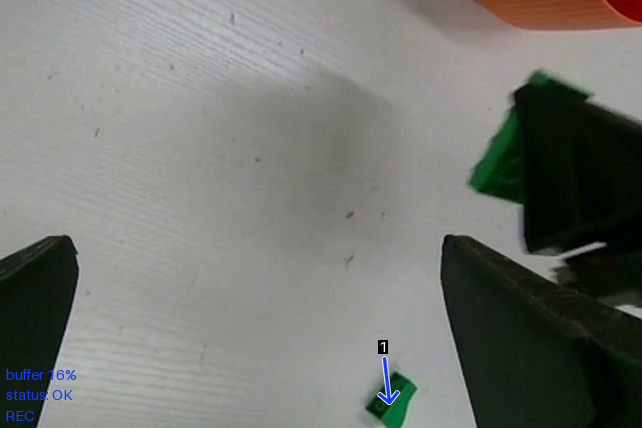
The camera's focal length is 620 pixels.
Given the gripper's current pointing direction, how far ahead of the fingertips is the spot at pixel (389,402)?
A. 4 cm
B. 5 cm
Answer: B
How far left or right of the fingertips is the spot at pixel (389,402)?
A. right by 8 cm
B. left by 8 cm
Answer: A
